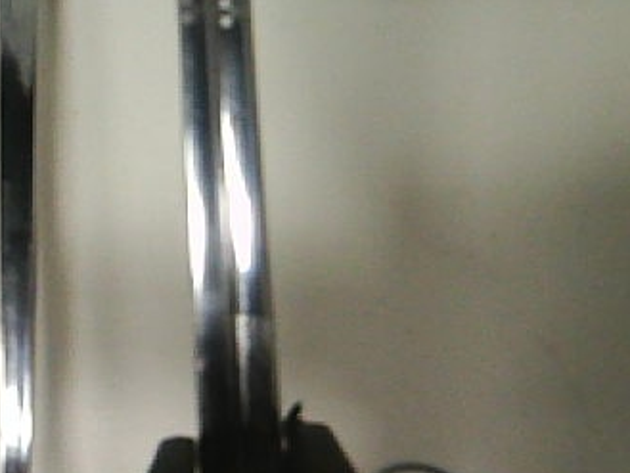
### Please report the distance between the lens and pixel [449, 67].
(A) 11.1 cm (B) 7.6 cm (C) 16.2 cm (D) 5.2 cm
C

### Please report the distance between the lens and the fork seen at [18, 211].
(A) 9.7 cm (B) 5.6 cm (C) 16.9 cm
C

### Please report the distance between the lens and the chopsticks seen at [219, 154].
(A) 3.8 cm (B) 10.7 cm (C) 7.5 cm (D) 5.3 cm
B

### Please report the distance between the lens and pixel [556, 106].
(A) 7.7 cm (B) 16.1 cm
B

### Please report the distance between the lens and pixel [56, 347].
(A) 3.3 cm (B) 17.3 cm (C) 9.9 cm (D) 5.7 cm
B

